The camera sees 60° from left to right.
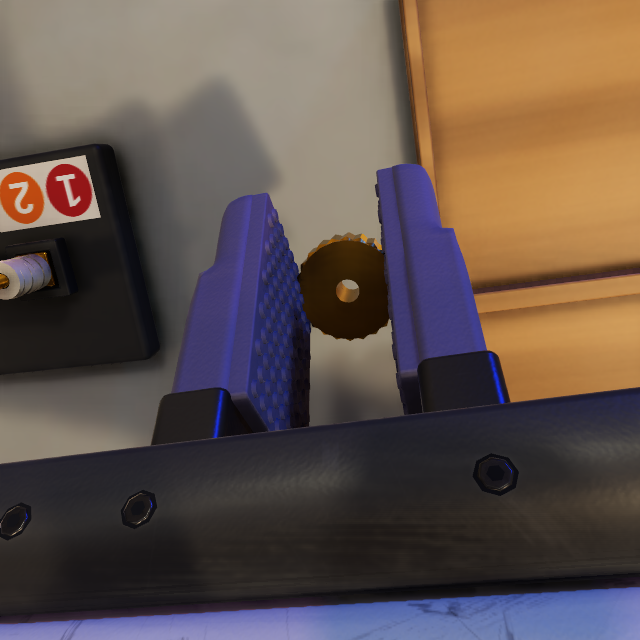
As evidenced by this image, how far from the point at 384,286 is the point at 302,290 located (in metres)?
0.020

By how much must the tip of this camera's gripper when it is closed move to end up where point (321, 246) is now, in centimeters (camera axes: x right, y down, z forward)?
(-0.4, 0.0, 0.0)

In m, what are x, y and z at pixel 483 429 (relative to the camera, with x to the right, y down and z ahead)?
(0.019, 0.013, 0.064)

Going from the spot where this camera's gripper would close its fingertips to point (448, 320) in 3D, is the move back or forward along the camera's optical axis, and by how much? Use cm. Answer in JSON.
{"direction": "back", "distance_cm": 4.7}

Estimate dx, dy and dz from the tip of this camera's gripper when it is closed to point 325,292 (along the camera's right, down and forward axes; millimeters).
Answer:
(-3, 11, 3)

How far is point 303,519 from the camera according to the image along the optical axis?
0.063 metres

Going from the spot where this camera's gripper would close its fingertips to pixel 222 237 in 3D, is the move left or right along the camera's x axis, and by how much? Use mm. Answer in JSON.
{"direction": "left", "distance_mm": 24}

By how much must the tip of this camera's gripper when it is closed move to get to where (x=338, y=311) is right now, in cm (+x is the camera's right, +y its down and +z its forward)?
(0.0, 1.6, 0.4)

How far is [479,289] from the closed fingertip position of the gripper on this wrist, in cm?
10.0

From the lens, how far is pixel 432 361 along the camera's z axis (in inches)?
3.07

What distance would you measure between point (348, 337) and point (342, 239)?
0.024 metres

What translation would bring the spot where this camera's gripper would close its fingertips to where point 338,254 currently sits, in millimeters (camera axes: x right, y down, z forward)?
(0, 2, 0)

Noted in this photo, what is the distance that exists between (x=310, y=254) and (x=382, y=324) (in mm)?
24

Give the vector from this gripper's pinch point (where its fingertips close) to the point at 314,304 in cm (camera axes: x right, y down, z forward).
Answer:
(-0.6, 1.4, 0.4)

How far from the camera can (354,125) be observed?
0.694ft

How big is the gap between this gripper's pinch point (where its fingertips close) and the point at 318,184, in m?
0.097

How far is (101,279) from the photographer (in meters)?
0.226

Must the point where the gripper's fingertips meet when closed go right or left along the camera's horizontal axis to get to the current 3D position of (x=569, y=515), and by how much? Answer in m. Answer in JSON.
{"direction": "right", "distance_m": 0.021}

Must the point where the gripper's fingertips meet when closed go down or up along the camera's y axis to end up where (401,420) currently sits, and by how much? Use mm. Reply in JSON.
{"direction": "down", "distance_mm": 30}

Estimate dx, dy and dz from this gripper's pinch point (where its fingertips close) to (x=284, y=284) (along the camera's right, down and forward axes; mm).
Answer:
(-12, 10, -11)
